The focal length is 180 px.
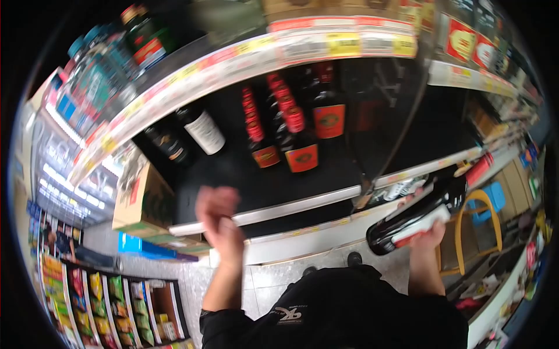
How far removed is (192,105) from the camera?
1.242ft

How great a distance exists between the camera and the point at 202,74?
11.0 cm

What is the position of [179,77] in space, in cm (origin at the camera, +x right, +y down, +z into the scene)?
(-8.5, -8.4, 10.5)

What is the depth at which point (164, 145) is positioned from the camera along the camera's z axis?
1.386 ft

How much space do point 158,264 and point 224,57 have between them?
2215 mm

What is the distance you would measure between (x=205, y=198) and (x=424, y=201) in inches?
14.30

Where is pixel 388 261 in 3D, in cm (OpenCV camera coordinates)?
(85.9, 67.0, 121.5)

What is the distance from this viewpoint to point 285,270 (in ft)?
4.428

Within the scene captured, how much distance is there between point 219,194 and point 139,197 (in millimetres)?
320

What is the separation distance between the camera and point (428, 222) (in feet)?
0.721

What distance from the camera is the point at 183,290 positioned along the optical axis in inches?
51.34

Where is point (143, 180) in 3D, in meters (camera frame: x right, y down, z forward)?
(-0.420, -0.006, 0.401)

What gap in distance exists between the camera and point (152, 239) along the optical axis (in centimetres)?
47.2

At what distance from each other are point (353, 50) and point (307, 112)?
0.880 feet

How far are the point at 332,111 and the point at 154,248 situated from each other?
2.638 ft

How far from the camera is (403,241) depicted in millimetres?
261

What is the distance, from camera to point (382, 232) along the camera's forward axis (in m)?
0.294
